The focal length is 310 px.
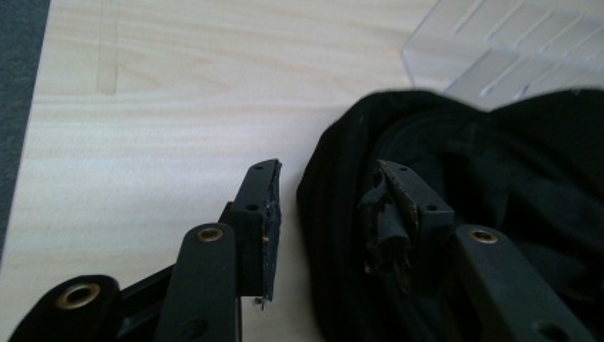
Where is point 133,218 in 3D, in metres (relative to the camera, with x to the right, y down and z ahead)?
(-0.082, 0.023, 0.149)

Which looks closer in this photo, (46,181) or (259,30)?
(46,181)

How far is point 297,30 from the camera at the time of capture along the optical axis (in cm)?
24.5

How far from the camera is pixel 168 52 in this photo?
7.74 inches

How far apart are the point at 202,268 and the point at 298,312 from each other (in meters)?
0.11

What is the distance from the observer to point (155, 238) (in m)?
0.15

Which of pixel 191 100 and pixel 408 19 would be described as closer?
pixel 191 100

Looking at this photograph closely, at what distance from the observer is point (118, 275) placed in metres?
0.14

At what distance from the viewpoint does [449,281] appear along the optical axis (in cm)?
7.2

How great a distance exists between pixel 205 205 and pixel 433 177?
5.38 inches

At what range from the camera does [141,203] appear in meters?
0.15

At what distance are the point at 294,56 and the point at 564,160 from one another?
19.6cm

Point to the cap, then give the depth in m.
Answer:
(513,177), 0.185 m

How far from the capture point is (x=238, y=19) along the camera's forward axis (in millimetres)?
229

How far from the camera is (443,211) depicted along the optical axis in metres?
0.07

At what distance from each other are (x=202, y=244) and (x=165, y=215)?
9.9 cm

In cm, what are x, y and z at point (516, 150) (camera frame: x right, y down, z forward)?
(14.0, -1.4, 20.0)

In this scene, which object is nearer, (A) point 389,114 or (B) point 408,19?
(A) point 389,114
